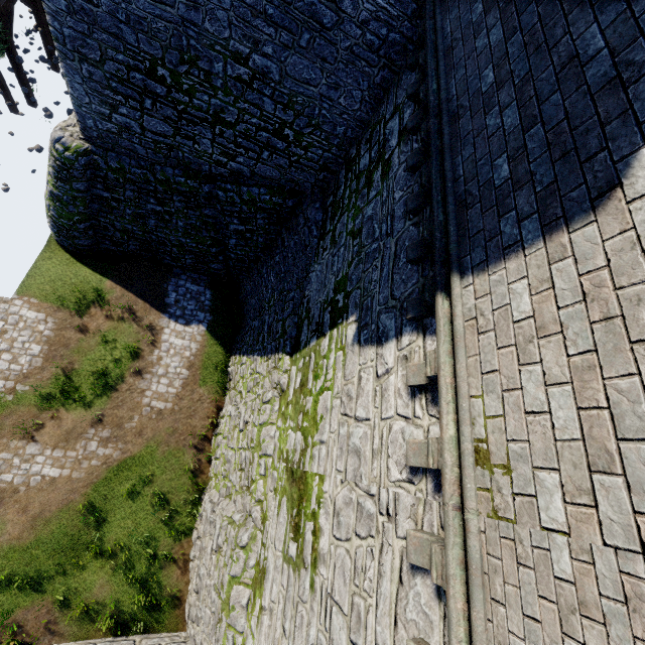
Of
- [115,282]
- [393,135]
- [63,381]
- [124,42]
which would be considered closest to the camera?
[393,135]

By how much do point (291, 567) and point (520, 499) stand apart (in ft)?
20.4

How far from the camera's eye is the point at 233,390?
13898 mm

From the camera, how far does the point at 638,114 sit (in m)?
2.28

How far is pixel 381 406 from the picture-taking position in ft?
17.0

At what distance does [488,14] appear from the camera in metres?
4.23

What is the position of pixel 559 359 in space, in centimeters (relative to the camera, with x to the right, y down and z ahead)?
(174, 27, 237)

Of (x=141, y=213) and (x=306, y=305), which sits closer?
(x=306, y=305)

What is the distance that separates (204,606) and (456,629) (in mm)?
11408

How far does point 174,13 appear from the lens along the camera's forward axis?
730 cm

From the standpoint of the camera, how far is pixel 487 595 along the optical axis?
244cm

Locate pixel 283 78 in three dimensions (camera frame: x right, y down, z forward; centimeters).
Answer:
(-100, -631, 833)

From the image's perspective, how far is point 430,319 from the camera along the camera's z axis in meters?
4.59

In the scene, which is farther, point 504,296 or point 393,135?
point 393,135

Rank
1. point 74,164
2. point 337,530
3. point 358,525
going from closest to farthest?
point 358,525, point 337,530, point 74,164

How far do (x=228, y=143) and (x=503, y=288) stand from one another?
33.6 feet

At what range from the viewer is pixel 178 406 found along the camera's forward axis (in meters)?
13.7

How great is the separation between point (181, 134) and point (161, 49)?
2.36 m

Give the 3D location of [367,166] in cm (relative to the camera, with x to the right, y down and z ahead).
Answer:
(116, -404, 838)

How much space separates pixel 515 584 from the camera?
2.28 m

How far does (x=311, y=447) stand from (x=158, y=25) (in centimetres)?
1043

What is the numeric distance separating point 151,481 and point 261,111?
13543mm
